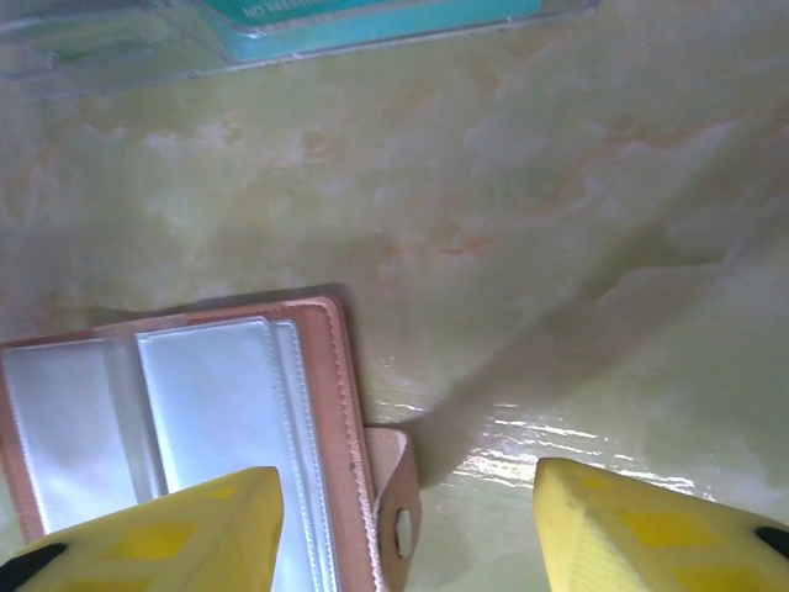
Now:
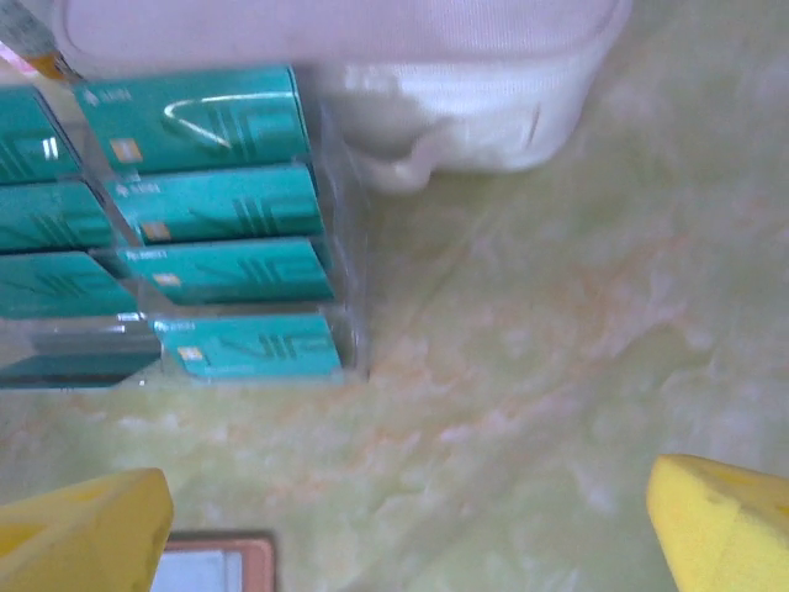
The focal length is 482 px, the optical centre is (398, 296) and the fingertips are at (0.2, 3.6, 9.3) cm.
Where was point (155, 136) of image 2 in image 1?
out of view
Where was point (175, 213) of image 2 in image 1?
out of view
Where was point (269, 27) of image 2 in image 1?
out of view
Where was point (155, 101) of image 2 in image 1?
out of view
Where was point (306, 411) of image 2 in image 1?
[450, 93]
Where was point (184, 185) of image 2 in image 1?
out of view
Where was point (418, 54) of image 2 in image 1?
out of view
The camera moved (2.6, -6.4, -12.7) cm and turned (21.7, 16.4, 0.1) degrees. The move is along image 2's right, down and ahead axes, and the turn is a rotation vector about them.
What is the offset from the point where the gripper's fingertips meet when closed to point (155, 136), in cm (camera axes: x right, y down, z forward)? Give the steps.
In image 1: out of view, so can't triangulate
Depth by eye ≈ 19.2 cm
Right of the camera ≈ -9.8 cm
Down from the camera ≈ -6.5 cm
Offset = (right, down, depth) − fingertips = (-9.8, -6.5, 19.2) − (0.2, 3.6, 9.3) = (-10.0, -10.1, 9.9) cm
Between the fingers? no
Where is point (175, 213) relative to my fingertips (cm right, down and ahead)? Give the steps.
In image 1: out of view, so can't triangulate
Depth by eye ≈ 20.3 cm
Right of the camera = (x − centre x) × depth ÷ focal length = (175 − 398) × 20.3 ÷ 482 = -9.4 cm
Down from the camera = (y − centre y) × depth ÷ focal length = (213 − 296) × 20.3 ÷ 482 = -3.5 cm
Offset = (right, down, depth) − fingertips = (-9.4, -3.5, 20.3) − (0.2, 3.6, 9.3) = (-9.6, -7.1, 11.0) cm
Between the fingers? no
